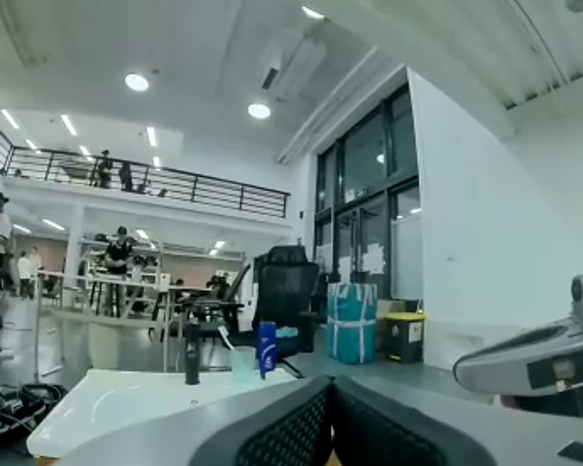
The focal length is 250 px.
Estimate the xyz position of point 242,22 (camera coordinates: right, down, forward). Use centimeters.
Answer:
(-98.5, -383.9, 400.7)

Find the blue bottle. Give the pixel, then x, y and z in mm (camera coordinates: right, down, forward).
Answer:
(264,350), at (-87, 352, 725)

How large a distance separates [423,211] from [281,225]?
423.8 centimetres

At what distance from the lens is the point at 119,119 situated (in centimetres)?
572.6

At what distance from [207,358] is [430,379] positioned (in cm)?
223.5

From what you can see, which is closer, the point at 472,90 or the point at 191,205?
the point at 472,90

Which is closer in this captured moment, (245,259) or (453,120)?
(453,120)

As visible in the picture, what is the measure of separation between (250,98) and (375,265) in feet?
16.016

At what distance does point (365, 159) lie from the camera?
15.841 ft

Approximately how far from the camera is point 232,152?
688.8 centimetres

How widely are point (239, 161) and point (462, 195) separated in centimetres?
580.0

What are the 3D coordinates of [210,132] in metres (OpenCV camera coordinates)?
(-2.158, -2.648, 6.519)

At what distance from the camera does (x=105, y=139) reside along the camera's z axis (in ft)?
20.036

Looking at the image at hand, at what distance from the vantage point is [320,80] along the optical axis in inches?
200.72

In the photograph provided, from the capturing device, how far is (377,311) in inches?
113.02

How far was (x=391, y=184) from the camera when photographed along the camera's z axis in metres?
3.855

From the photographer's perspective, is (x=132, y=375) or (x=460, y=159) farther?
(x=460, y=159)

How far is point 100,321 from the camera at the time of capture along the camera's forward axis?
1720 mm
